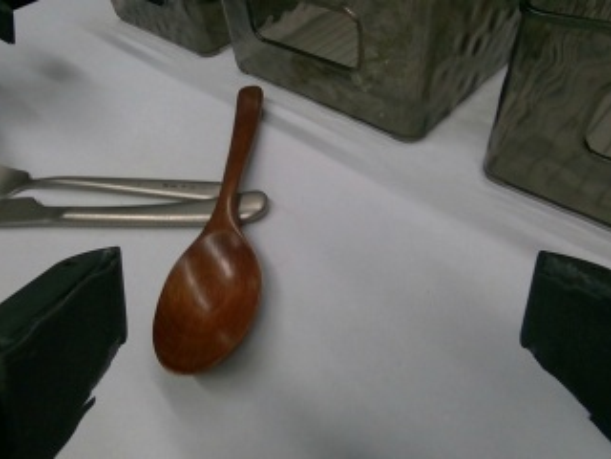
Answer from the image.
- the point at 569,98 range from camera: 15 centimeters
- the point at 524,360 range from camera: 14 centimeters
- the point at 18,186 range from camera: 23 centimeters
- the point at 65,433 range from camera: 6 centimeters
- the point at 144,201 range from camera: 22 centimeters
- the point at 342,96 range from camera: 23 centimeters
